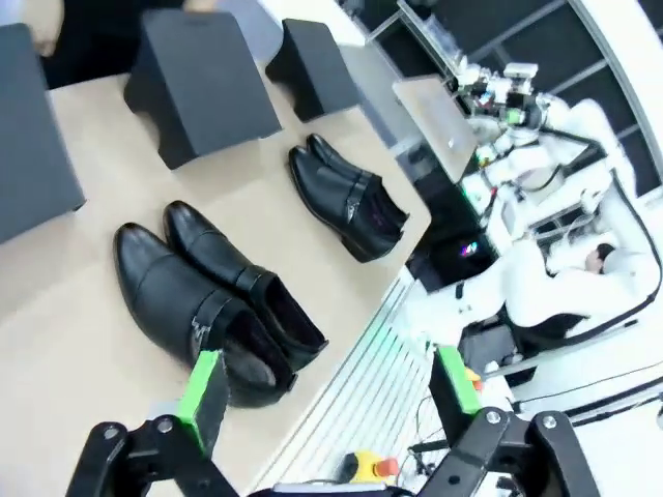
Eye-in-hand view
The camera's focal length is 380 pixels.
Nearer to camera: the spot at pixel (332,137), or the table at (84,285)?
The table at (84,285) is closest.

